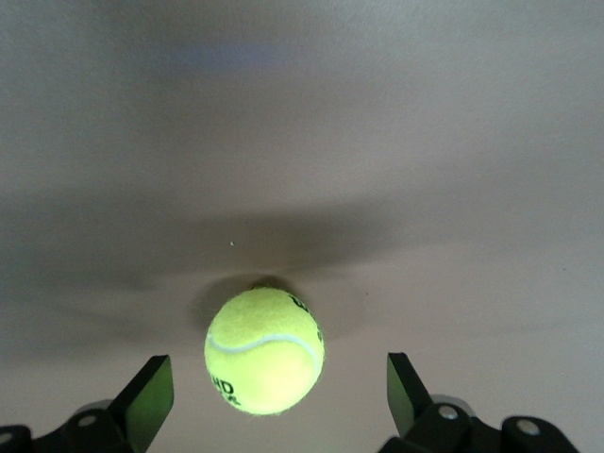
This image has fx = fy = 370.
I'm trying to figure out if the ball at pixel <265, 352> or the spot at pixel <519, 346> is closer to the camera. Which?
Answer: The ball at pixel <265, 352>
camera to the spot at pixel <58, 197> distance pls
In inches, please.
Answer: 7.2 inches
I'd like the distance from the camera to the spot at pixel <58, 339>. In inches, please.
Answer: 9.3 inches
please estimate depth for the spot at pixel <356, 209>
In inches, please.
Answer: 7.8 inches
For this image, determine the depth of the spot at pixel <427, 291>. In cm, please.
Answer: 23.3 centimetres
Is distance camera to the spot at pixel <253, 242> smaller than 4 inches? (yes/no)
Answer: No
